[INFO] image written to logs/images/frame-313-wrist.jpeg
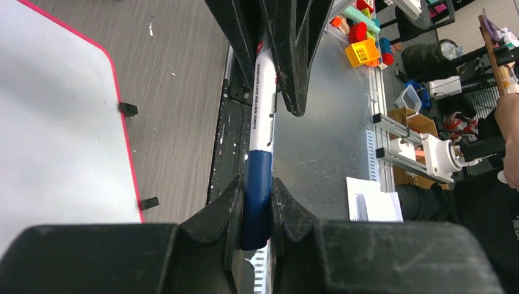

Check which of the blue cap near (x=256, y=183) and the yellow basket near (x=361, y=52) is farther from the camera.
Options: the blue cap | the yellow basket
the yellow basket

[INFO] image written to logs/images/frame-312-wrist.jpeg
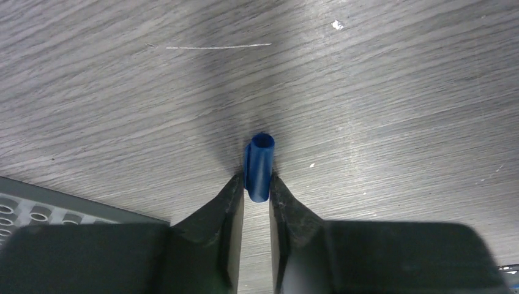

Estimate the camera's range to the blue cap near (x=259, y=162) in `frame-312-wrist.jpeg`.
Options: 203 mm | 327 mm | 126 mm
126 mm

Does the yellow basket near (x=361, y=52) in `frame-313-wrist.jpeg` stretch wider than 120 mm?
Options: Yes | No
No

